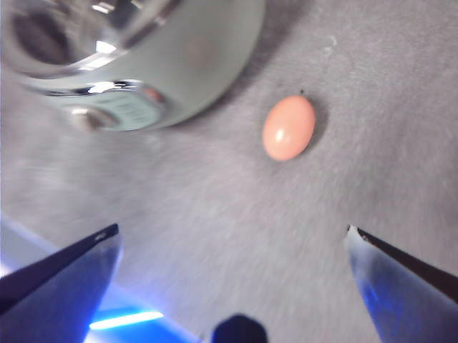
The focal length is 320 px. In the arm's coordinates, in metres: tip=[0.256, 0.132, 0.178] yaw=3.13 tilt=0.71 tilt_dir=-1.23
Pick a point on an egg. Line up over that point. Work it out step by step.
Egg: pixel (290, 121)
Spot straight below the gripper: (286, 249)
Error right in the image ≈ 0.013 m
Error up in the image ≈ 0.106 m
Image right, in the arm's axes = (cos(yaw), sin(yaw)) = (cos(3.13), sin(3.13)) = (-1.000, 0.012)
Image up, in the arm's axes = (-sin(yaw), cos(yaw)) = (-0.012, -1.000)
Move = error right × image right + error up × image up = 0.013 × (-1.000, 0.012) + 0.106 × (-0.012, -1.000) = (-0.014, -0.106) m
Target = tip + move = (0.256, 0.132) + (-0.014, -0.106) = (0.242, 0.026) m
Length of the move = √((-0.014)² + (-0.106)²) = 0.107 m
Already lined up (within 0.02 m)? 0.107 ≥ 0.02, so no
